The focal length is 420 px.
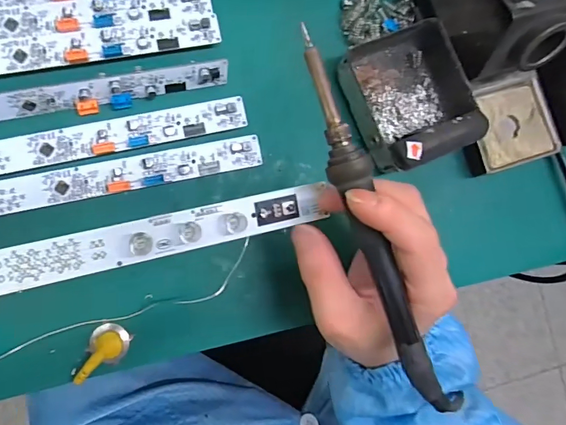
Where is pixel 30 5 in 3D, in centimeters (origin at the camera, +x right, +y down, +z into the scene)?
(-16.5, -13.5, 24.5)

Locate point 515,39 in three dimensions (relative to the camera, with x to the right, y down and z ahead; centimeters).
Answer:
(14.7, -11.3, 29.1)

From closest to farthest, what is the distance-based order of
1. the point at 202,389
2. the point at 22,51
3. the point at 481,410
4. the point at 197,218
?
the point at 197,218 < the point at 22,51 < the point at 481,410 < the point at 202,389

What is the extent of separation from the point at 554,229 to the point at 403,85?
17.6 cm

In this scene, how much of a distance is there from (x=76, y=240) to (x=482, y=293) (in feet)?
3.987

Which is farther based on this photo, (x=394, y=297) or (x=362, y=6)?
(x=362, y=6)

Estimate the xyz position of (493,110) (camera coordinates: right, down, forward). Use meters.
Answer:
(0.154, -0.078, 0.338)

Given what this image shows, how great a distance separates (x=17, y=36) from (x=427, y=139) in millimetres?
278

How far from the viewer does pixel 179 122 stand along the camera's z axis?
27.2cm

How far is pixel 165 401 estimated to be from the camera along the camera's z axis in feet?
1.360

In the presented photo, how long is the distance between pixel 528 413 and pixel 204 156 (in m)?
1.328

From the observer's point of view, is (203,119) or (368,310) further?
(203,119)

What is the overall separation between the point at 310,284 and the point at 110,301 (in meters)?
0.133

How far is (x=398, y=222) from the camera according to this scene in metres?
0.208

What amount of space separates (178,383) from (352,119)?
1.029 feet

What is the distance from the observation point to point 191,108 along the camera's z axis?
0.274 metres

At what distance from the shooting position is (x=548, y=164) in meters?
0.369

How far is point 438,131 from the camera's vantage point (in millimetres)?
298

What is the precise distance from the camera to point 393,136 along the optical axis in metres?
0.325

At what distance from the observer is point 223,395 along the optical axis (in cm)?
43.2

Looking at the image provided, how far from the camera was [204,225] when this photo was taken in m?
0.220

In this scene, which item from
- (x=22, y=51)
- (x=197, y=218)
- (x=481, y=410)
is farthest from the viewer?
(x=481, y=410)

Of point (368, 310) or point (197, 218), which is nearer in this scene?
point (197, 218)
